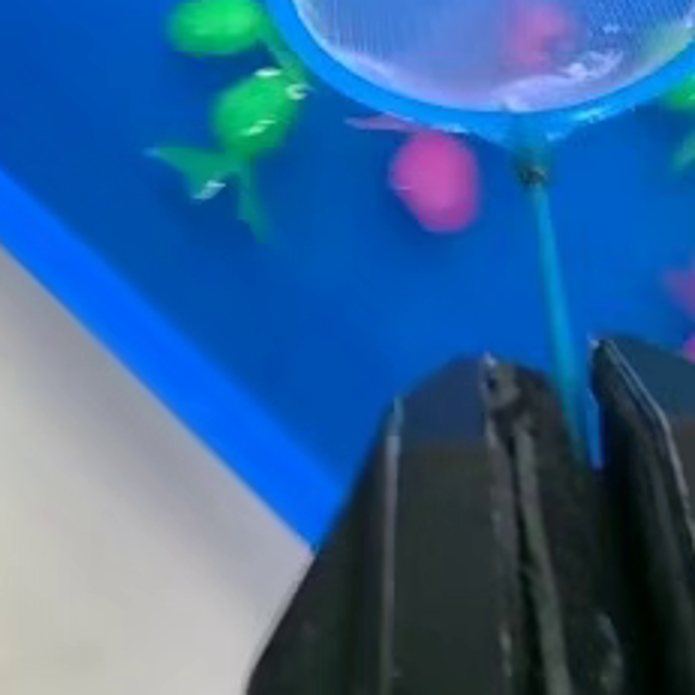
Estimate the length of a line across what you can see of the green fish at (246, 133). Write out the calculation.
Physical span ≈ 3.5 cm
Edges: (204, 200), (285, 73)
Apparent span = √((285 − 204)² + (200 − 73)²) = 151 px
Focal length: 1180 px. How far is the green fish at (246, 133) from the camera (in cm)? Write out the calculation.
Distance = focal length × physical span / apparent span = 1180 × 3.5 / 151 = 27.4 cm
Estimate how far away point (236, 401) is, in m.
0.194
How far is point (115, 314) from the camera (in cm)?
20.3
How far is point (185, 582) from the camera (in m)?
0.256
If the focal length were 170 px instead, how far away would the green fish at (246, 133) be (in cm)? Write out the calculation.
Distance = focal length × physical span / apparent span = 170 × 3.5 / 151 = 3.9 cm
